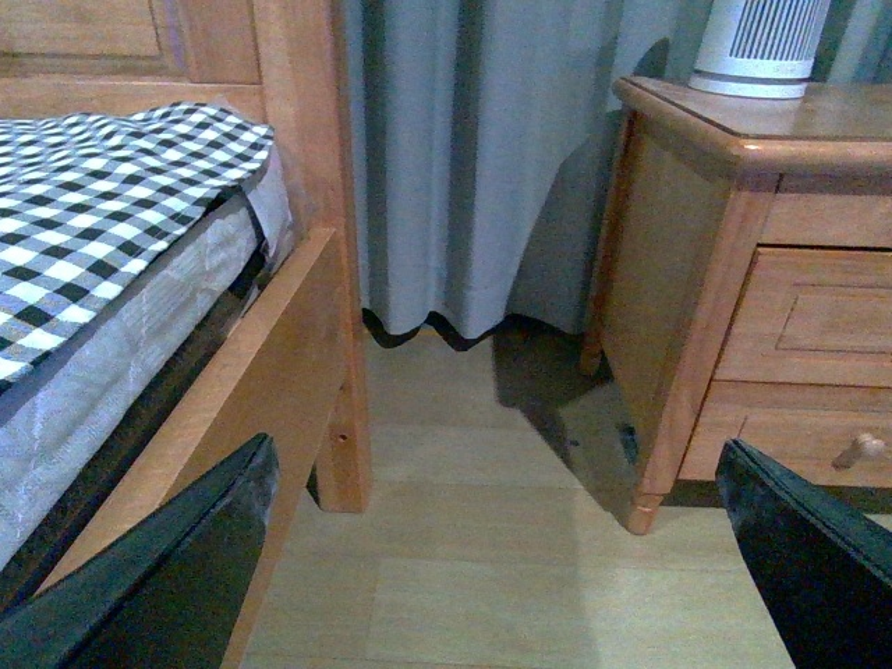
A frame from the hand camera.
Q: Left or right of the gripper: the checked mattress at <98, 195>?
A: left
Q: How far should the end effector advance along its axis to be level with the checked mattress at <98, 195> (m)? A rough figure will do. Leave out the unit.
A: 0.21
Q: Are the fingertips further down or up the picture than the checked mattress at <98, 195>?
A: down
